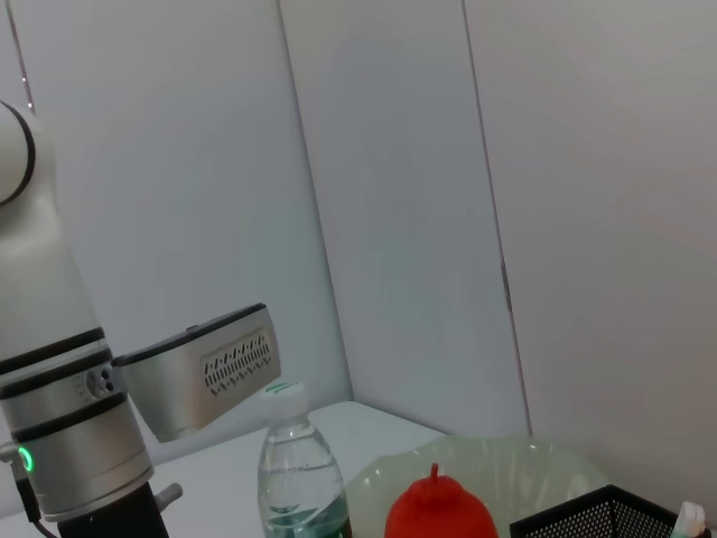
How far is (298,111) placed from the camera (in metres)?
0.98

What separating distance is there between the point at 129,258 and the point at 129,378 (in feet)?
1.73

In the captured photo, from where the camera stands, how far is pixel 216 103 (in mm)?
921

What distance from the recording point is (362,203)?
87.3cm

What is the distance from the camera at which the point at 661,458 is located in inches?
21.54

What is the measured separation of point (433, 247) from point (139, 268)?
1.274 ft

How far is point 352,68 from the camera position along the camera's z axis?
0.82 metres

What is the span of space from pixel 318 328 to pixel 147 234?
0.929 feet

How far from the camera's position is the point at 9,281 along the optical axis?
0.36 meters

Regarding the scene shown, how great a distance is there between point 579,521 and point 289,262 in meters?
0.66

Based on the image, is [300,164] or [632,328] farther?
[300,164]

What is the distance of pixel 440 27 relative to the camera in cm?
66.3

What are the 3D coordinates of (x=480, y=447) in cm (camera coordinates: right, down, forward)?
(10.6, 16.5, 63.3)

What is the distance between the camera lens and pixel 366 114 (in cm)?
81.7

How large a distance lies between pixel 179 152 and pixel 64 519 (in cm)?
61.6

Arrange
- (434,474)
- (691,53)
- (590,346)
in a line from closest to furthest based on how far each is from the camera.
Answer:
(691,53) → (434,474) → (590,346)

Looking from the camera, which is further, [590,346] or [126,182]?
[126,182]

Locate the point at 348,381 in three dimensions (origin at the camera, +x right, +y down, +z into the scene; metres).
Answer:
(-0.026, 0.170, 1.037)

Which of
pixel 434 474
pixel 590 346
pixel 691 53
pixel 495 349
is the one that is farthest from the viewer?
pixel 495 349

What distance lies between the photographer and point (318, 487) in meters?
0.46

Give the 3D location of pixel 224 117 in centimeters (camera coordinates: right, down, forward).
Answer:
(-19.2, -20.9, 92.7)

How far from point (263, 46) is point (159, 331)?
1.366 feet

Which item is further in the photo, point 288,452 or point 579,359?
point 579,359
